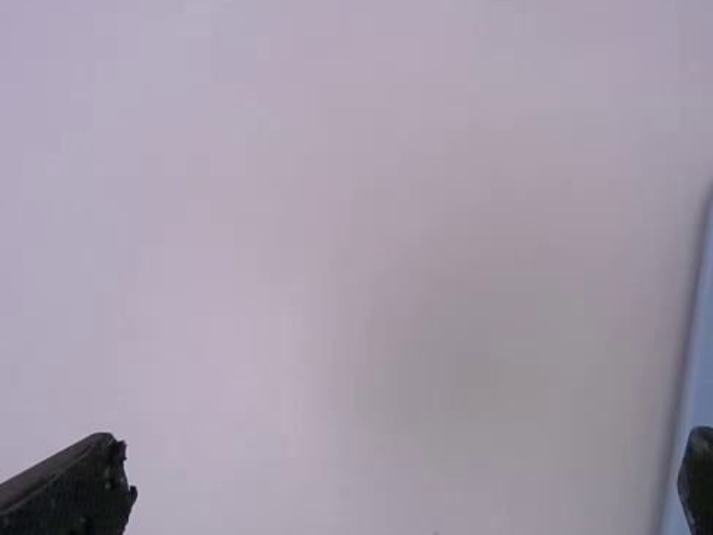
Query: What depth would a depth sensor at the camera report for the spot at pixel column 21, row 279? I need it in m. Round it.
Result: 0.29
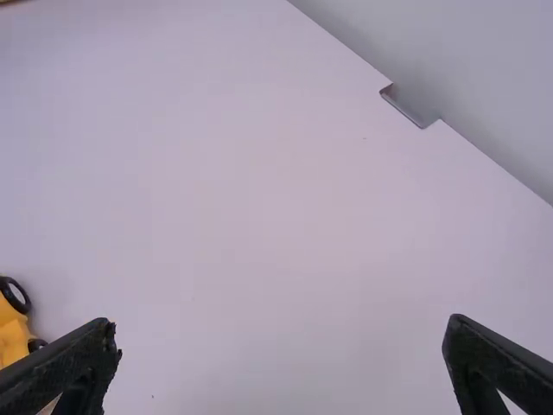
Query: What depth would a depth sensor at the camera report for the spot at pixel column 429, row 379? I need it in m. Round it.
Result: 0.23
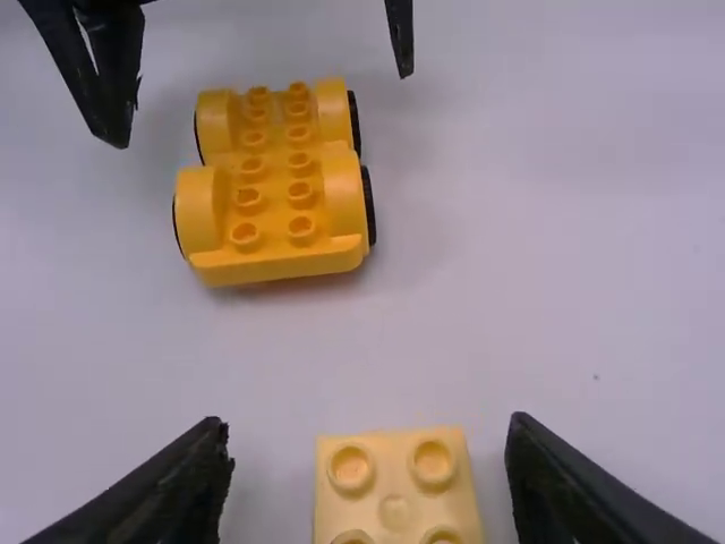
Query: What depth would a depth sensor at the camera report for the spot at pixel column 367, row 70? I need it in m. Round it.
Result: 0.24
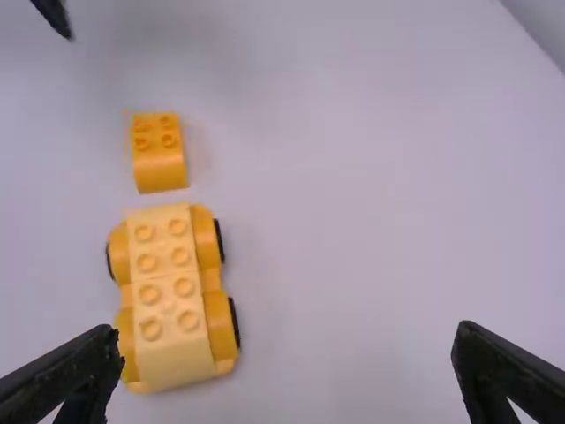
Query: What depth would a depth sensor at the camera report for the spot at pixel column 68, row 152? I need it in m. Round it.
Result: 0.24
